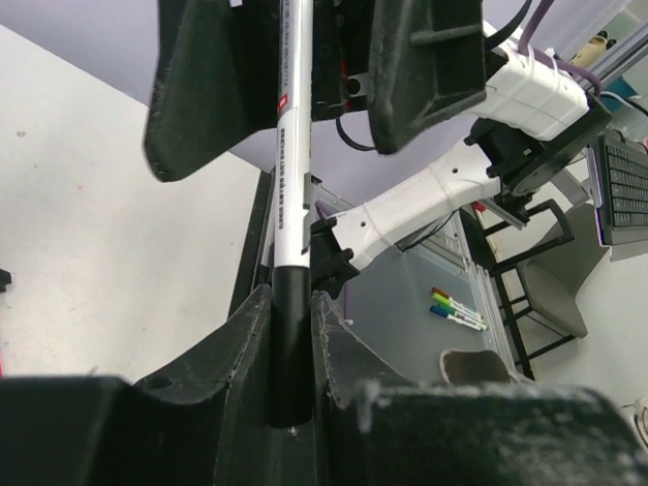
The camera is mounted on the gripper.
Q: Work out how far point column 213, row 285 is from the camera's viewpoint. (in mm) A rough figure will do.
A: ~588 millimeters
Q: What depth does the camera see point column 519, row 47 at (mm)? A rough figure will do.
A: ~362 millimeters
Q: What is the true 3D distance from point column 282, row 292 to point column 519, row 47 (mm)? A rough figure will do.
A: ~338 millimeters
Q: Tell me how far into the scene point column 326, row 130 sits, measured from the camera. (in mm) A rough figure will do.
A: ~794 millimeters
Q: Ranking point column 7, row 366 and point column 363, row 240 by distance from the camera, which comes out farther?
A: point column 363, row 240
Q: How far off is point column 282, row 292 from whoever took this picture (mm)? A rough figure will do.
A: ~124 millimeters
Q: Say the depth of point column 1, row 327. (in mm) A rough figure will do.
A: ~409 millimeters
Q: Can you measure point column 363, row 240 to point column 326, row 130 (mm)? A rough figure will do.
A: ~326 millimeters
